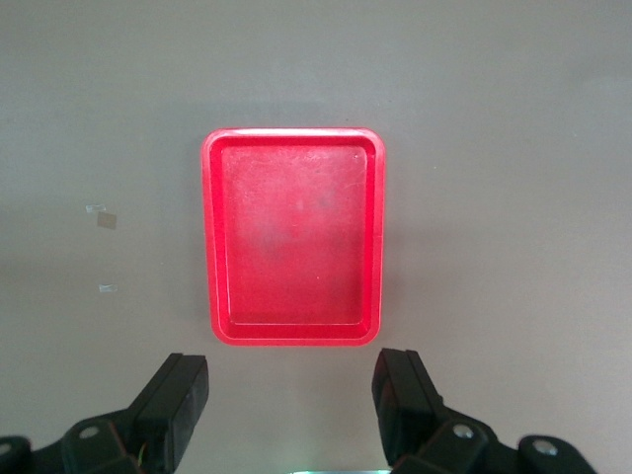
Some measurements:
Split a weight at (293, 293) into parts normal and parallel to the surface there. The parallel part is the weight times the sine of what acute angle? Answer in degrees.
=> roughly 0 deg
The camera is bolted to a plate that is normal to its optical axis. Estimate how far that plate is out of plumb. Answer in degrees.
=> roughly 79 deg
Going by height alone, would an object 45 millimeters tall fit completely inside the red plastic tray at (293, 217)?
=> no
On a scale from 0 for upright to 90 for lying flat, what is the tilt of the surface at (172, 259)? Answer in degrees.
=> roughly 90 deg
